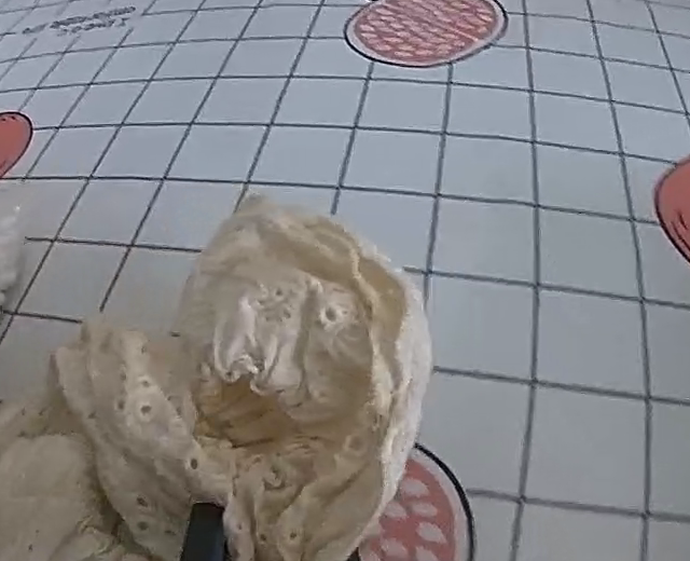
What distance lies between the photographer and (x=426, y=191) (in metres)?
0.19

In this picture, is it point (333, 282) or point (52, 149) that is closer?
point (333, 282)

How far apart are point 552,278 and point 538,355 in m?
0.03

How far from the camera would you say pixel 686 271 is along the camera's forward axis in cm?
16.8

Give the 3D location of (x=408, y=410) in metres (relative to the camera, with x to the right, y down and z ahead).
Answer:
(0.010, 0.021, 0.106)

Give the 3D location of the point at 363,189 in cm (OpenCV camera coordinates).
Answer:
(0.6, -2.7, 19.7)

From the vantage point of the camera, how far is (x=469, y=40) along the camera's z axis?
24.6 cm

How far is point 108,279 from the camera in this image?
0.18m

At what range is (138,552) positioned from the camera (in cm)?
11.1

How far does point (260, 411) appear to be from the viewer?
0.363ft

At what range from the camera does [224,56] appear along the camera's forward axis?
25.5 cm

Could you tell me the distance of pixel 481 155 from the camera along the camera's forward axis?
0.664 ft

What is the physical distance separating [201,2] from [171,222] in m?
0.15

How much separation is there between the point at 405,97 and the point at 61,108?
13.7 centimetres

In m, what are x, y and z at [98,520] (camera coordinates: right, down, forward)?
(-0.045, 0.044, 0.110)

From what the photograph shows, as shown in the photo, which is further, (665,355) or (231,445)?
(665,355)

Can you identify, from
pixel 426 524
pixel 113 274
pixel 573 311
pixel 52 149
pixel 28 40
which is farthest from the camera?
pixel 28 40

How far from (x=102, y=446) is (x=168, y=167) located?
0.405ft

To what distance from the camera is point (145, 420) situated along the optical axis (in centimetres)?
10.9

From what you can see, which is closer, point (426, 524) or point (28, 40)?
point (426, 524)

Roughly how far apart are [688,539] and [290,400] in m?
0.09

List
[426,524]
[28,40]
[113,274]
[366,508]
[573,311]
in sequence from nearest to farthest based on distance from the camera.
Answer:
[366,508]
[426,524]
[573,311]
[113,274]
[28,40]

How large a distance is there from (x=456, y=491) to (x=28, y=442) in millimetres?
89
